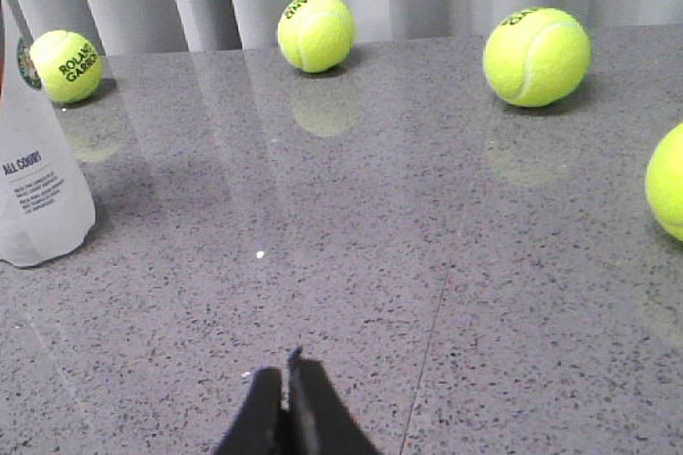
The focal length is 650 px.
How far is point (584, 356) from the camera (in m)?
0.279
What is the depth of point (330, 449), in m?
0.084
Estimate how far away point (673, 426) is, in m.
0.245
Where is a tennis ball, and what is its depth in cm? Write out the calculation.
Pixel: (536, 58)
Edge pixels: (537, 8), (537, 106)
Apparent size = 106 − 8 = 98 px
Physical size ≈ 6.3 cm
Distance = focal length × physical size ÷ apparent size = 650 × 6.3 ÷ 98 = 41.8 cm
